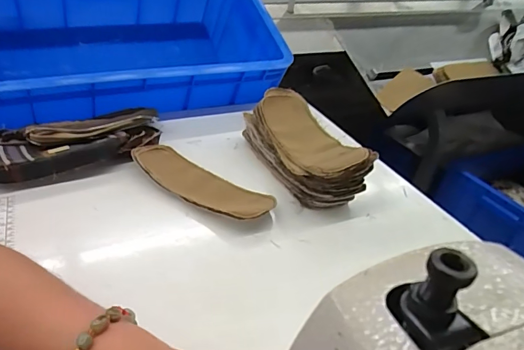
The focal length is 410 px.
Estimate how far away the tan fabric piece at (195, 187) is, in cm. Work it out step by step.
Edge pixels: (131, 151), (263, 215)
Actual size: about 18.5 cm
Size in pixels = sqrt((263 - 131)^2 + (215 - 151)^2) = 147 px
Distance from the camera = focal length * actual size / size in pixels = 410 * 18.5 / 147 = 51.6 cm
